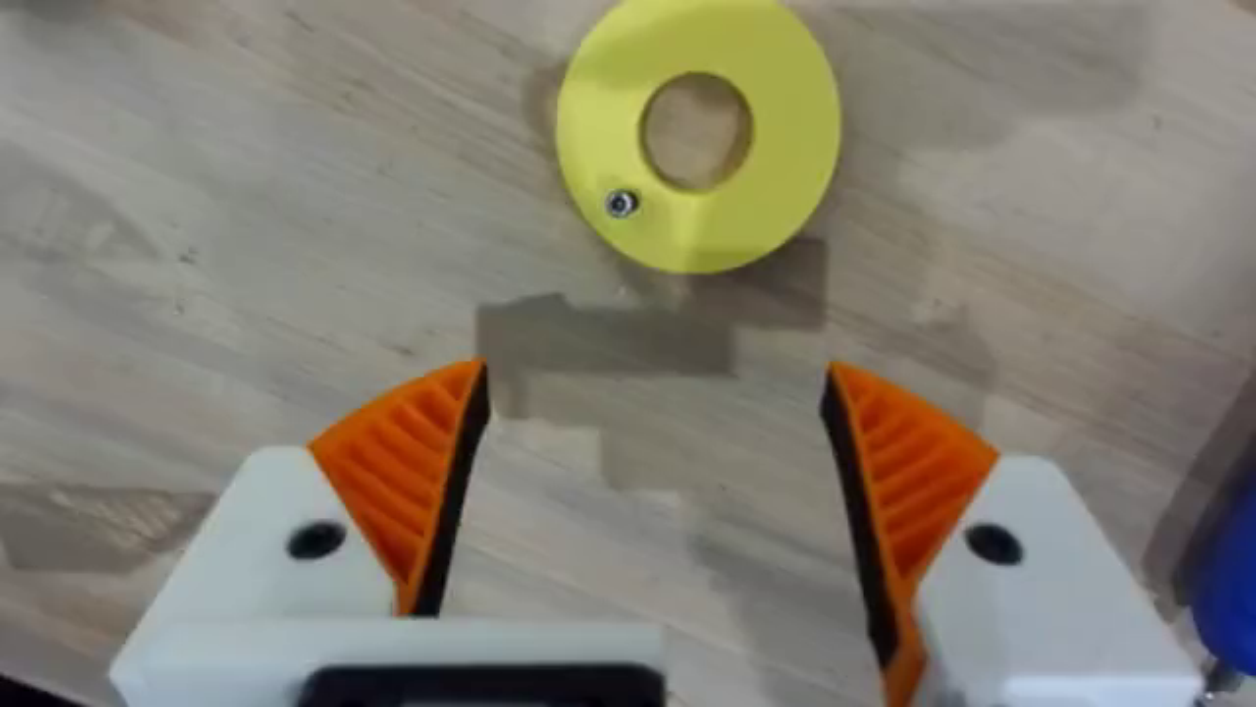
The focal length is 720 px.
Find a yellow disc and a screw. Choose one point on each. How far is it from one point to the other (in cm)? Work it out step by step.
Yellow disc: pixel (681, 228), depth ≈ 23.9 cm
Screw: pixel (621, 199), depth ≈ 23.6 cm
Offset across the image ≈ 2.2 cm
Depth offset = 23.9 - 23.6 = 0.3 cm
Straight-line distance = √(offset across the image² + depth offset²) = √(2.2² + 0.3²) = 2.2 cm
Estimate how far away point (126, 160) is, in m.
0.257
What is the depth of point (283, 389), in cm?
28.3
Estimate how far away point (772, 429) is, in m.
0.277
